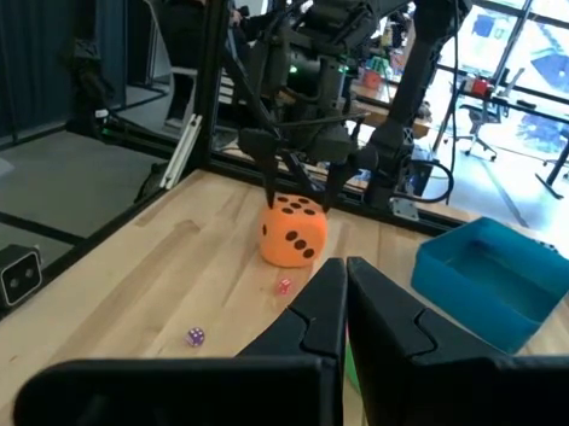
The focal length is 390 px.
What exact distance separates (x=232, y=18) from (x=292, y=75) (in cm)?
31.0

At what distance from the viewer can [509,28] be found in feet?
12.985

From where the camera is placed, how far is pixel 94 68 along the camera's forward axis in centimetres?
75.3

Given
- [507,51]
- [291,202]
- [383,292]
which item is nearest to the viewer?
[383,292]

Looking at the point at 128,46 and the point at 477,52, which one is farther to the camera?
the point at 477,52

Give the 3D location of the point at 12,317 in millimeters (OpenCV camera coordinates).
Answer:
(-264, 103, 403)

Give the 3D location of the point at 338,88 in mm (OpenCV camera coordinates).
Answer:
(68, -154, 484)

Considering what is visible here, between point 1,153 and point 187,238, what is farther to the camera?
point 1,153

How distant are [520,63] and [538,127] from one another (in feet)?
2.376

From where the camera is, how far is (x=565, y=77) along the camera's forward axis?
156.26 inches

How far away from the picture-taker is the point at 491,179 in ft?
13.415

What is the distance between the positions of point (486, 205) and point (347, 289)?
12.183 feet

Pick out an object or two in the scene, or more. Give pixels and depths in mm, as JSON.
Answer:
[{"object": "die", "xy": [291, 233], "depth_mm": 529}]

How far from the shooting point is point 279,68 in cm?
43.8

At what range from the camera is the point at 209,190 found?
72.6 cm

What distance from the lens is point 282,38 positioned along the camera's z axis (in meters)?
0.434

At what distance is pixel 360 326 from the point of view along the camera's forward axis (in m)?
0.087

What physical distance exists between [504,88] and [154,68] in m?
3.588
